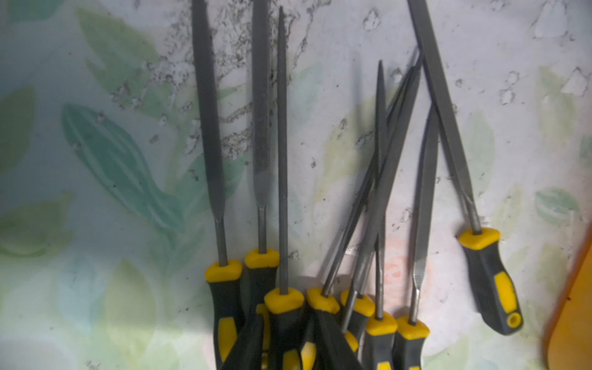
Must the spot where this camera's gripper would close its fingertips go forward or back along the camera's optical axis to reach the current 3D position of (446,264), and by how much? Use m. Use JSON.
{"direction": "forward", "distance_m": 0.025}

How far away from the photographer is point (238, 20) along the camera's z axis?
0.274 ft

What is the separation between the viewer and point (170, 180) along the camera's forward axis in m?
0.092

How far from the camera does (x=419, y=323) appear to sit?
0.118m

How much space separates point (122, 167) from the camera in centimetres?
8.8

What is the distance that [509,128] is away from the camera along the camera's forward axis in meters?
0.108

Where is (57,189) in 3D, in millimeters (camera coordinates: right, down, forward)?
(-97, -2, 86)

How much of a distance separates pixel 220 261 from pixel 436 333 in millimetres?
138

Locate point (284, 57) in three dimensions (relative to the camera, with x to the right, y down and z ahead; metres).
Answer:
(-0.003, -0.054, 0.088)

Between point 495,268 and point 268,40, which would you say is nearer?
point 268,40

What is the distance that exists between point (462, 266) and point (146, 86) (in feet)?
0.597

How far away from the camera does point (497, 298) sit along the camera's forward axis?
110mm

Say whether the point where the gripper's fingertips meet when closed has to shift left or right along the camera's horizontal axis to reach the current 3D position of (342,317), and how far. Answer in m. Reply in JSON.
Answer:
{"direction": "right", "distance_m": 0.025}

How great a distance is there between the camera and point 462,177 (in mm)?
106

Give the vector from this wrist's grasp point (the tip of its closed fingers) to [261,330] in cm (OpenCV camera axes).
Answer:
(-1.2, 0.1, -1.1)

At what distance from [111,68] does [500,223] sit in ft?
0.670

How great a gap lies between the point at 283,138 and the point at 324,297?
0.078m

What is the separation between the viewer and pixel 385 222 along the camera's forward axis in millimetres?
108

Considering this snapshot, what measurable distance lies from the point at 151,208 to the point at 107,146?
0.029 meters

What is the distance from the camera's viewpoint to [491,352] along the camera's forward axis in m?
0.137

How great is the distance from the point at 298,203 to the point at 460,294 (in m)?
0.114

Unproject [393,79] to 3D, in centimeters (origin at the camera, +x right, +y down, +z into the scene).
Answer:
(4.8, -5.0, 9.6)

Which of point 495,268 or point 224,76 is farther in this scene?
point 495,268

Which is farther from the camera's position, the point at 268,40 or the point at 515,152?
the point at 515,152

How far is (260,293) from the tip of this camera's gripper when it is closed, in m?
0.016
